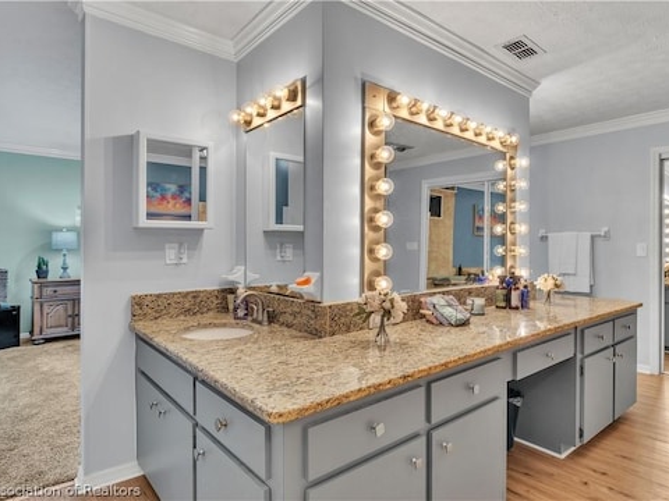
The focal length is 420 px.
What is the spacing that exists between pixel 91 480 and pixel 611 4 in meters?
3.66

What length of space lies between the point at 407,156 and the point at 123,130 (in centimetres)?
153

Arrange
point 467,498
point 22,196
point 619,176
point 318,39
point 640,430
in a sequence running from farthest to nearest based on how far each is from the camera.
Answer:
point 22,196 > point 619,176 > point 640,430 > point 318,39 > point 467,498

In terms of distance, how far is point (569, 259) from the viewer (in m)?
4.40

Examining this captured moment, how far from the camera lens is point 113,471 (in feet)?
7.43

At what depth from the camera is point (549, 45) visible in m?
2.59

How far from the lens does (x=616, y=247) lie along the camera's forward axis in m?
4.19

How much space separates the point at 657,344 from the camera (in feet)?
13.0

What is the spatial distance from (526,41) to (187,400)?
2679 mm

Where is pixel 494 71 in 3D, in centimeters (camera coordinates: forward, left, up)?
(286, -109, 122)

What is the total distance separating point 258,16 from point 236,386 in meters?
1.93

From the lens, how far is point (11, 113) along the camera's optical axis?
427 cm

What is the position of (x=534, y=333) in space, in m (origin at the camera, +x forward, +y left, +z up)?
(1.95, -0.94, -0.39)

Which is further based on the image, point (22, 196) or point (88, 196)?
point (22, 196)

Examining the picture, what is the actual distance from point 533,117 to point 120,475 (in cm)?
435

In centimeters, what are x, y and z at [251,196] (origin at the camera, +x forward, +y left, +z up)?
(255, 49, 32)

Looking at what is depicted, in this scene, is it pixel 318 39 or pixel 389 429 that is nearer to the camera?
pixel 389 429

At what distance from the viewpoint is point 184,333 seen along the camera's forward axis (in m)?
2.06

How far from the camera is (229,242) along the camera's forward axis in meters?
2.67

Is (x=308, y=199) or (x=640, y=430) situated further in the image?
(x=640, y=430)

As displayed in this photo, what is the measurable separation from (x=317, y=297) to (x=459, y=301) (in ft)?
3.54

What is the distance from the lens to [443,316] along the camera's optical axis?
2159 mm

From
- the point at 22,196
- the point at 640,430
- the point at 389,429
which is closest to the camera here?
the point at 389,429
